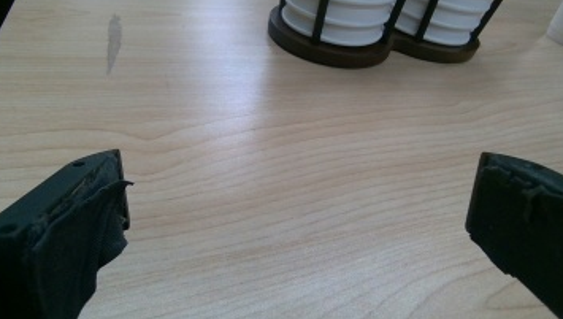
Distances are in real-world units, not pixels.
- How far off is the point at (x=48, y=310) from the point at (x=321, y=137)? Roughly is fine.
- approximately 16 centimeters
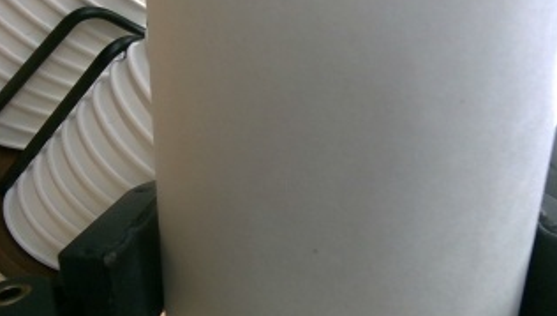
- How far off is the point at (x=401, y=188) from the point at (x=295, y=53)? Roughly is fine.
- approximately 2 centimeters
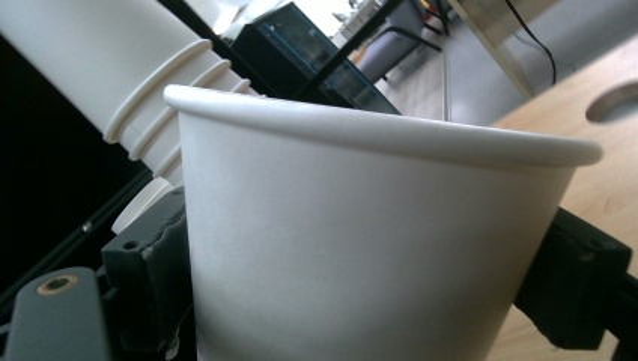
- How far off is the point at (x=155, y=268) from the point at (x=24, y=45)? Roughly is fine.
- approximately 18 centimeters
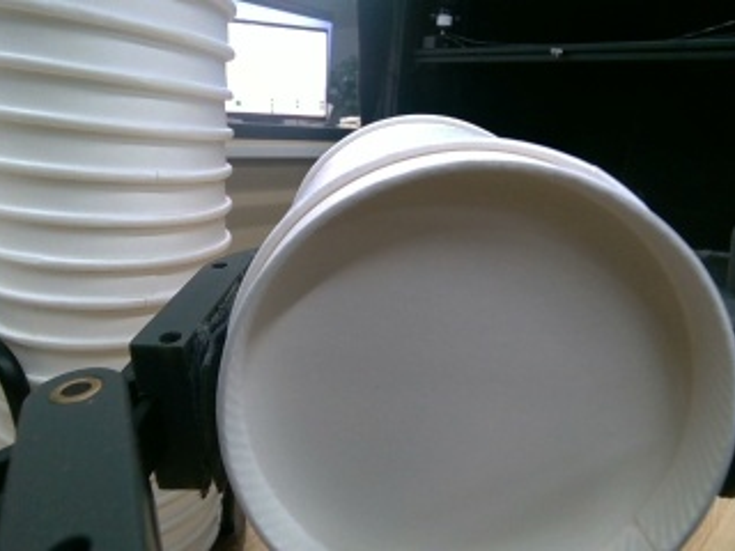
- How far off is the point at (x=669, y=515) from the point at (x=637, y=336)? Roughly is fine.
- approximately 3 centimeters
